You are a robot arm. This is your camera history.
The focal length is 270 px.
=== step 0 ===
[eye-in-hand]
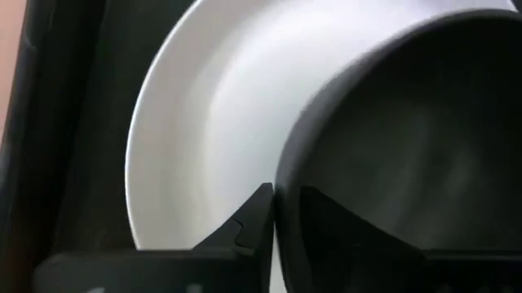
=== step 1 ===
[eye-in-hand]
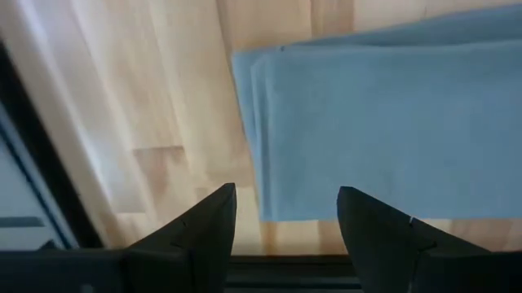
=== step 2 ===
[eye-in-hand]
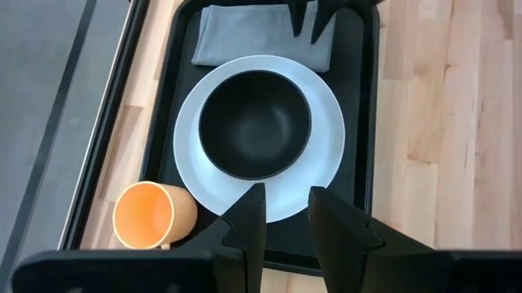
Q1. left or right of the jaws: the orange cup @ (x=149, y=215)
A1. Left.

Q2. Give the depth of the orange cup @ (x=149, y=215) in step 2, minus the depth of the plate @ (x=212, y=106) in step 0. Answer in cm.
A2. 24.3 centimetres.

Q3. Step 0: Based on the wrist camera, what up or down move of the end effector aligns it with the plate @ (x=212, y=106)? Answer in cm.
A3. Up: 2.8 centimetres.

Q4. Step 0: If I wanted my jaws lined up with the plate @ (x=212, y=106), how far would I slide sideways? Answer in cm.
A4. Left: 3.7 centimetres.

